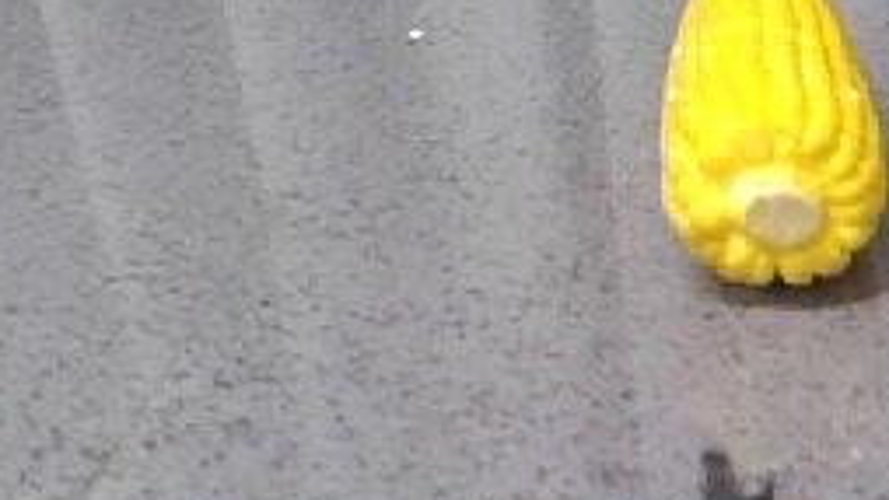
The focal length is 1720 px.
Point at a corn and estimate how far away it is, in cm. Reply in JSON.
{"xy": [778, 180], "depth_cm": 36.7}
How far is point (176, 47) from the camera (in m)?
0.59
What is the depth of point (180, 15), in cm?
62.1
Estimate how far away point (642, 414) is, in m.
0.34
